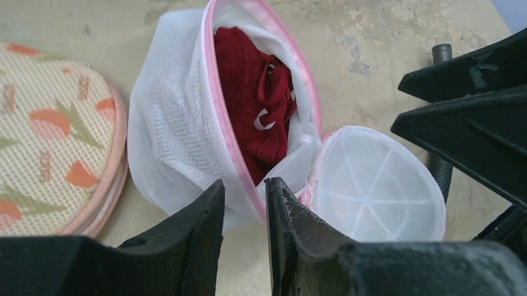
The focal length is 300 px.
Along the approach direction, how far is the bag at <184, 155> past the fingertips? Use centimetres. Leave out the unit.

2.3

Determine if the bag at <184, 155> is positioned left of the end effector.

Yes.

